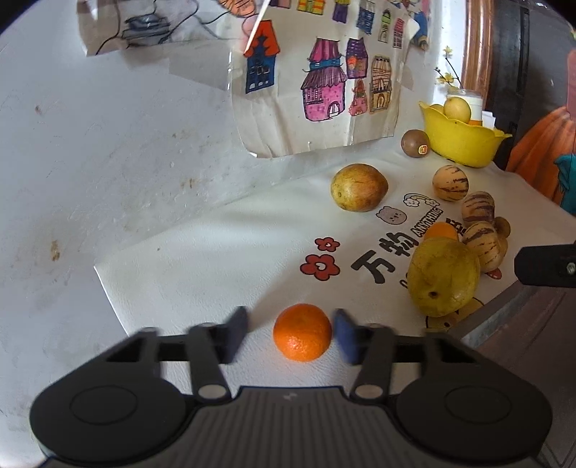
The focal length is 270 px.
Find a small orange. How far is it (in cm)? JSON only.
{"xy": [302, 332], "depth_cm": 13.8}
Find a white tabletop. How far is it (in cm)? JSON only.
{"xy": [202, 259], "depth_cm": 21.2}
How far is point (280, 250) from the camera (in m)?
0.228
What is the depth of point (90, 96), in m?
0.135
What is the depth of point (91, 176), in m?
0.169
